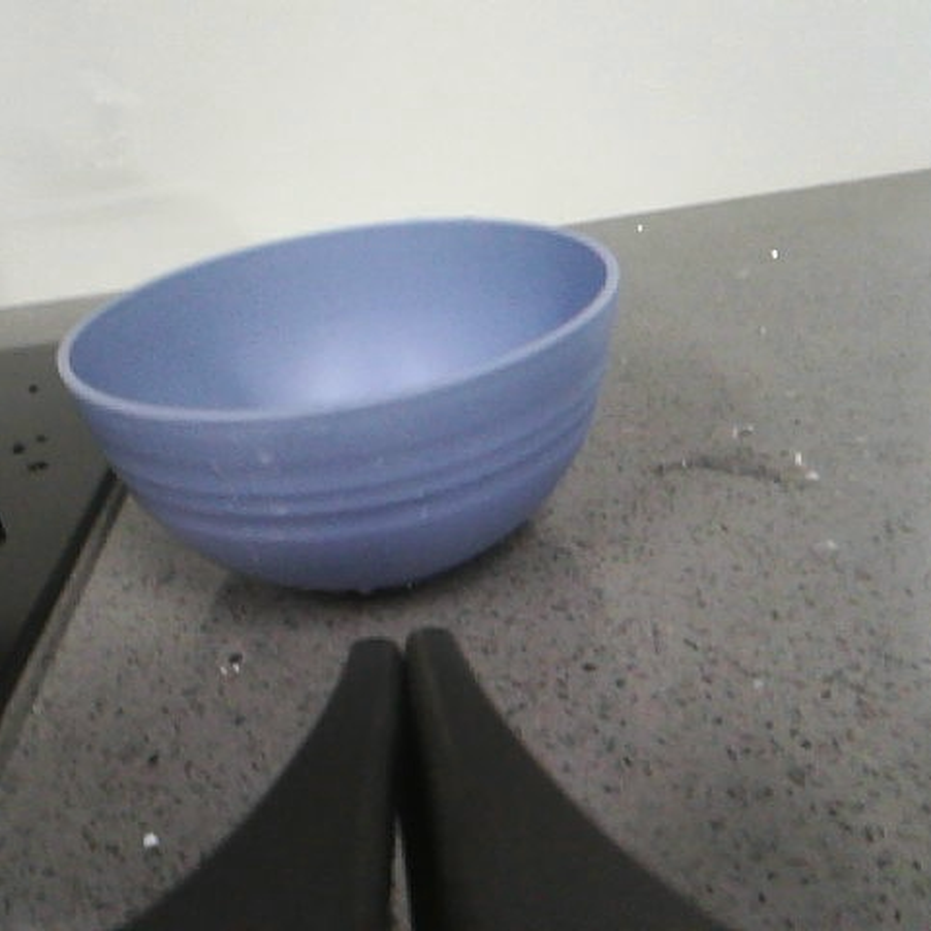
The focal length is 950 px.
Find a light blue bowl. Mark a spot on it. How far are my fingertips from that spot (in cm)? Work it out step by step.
Where the fingertips would meet: pixel (414, 703), depth ≈ 11.7 cm
Light blue bowl: pixel (344, 408), depth ≈ 20.0 cm
Ahead = object depth - fingertip depth = 20.0 - 11.7 = 8.3 cm
Right of the fingertips ≈ -1.4 cm
Down from the fingertips ≈ -4.0 cm
Total distance = √(ahead² + right² + down²) = √(8.3² + (-1.4)² + (-4.0)²) = 9.3 cm
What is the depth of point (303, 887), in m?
0.07
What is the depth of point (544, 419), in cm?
21.6
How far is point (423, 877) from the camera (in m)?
0.09
